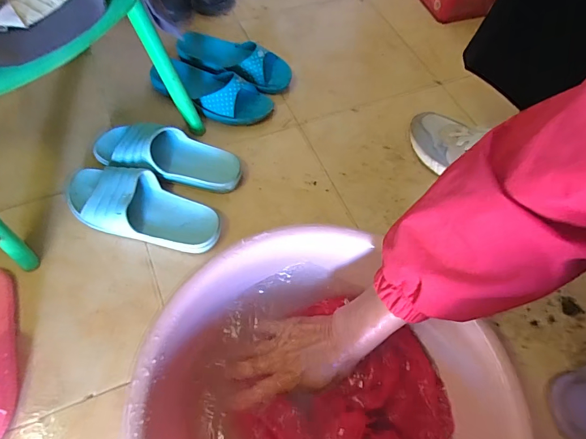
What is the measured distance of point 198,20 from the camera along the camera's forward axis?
2.533ft

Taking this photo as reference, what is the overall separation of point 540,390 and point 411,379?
204 mm

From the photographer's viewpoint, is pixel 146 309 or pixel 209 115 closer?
pixel 146 309

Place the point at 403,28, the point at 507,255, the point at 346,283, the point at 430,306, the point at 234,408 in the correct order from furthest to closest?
the point at 403,28 > the point at 346,283 > the point at 234,408 > the point at 430,306 > the point at 507,255

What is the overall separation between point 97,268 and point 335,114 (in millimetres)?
459

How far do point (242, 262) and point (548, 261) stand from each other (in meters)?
0.26

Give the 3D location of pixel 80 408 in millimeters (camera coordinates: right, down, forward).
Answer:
(-250, 222, 427)

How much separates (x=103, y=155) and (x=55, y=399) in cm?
34.3

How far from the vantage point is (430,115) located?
2.116 ft

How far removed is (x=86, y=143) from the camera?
0.60m

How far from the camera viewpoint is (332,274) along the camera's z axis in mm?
462

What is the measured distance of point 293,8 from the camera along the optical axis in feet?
2.64

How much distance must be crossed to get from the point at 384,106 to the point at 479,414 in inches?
20.06

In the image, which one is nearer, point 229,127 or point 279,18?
point 229,127

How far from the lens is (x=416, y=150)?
2.107 feet

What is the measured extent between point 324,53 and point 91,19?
488mm

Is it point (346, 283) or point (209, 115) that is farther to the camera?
point (209, 115)

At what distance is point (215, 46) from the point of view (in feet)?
2.31

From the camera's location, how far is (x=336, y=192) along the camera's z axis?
606 mm

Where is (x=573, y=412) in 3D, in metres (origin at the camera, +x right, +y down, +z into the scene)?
(0.327, 0.226, 0.469)

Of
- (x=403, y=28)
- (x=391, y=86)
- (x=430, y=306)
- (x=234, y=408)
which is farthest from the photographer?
(x=403, y=28)

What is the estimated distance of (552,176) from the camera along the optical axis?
0.25 meters

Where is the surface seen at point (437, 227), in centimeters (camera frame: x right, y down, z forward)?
(11.1, 0.6, 30.2)
